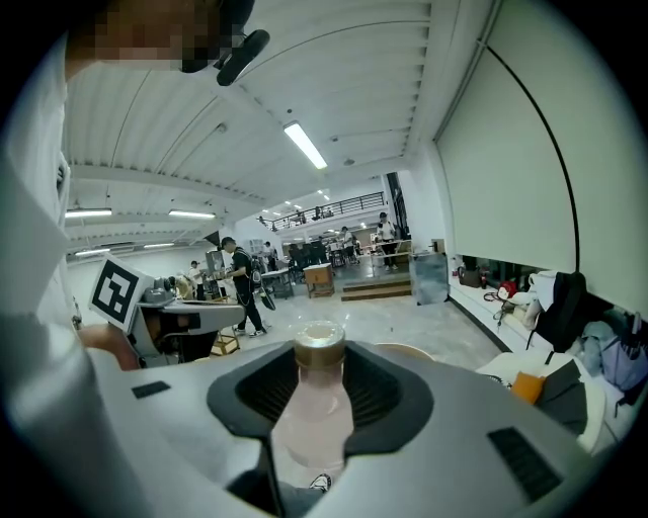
Query: Estimate the camera's range to pixel column 218, row 290. No need to be exact.
Result: approximately 443 cm
Query: How far is it from the tan cap at column 318, row 344 over to pixel column 292, row 227? No need to be exact. Don't guess: give 'none' if it isn't shown.
Result: approximately 517 cm
